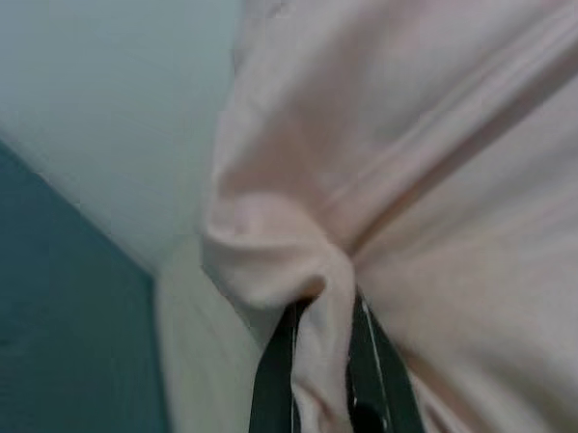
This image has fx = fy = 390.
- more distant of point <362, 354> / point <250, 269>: point <250, 269>
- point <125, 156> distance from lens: 0.85 meters
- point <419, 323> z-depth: 0.09 meters
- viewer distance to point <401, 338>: 0.09 meters
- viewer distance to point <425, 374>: 0.08 meters
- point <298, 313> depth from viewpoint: 0.08 meters
